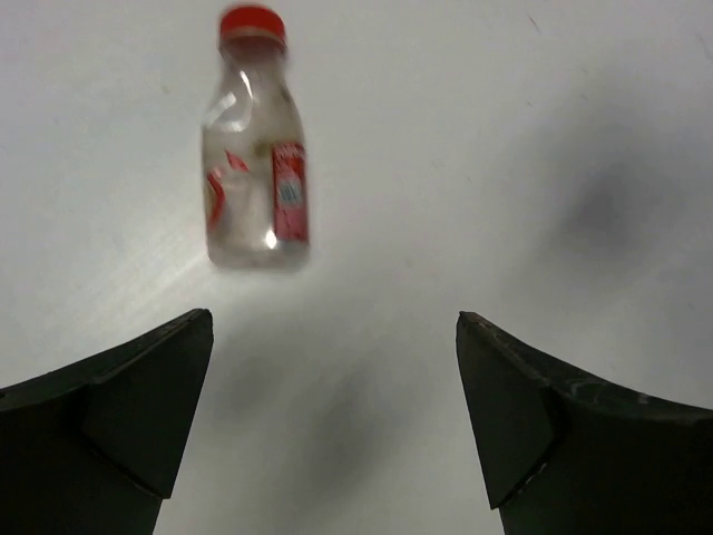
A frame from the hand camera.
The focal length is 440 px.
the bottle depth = 23.7 cm
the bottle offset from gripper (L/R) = left: 4.6 cm
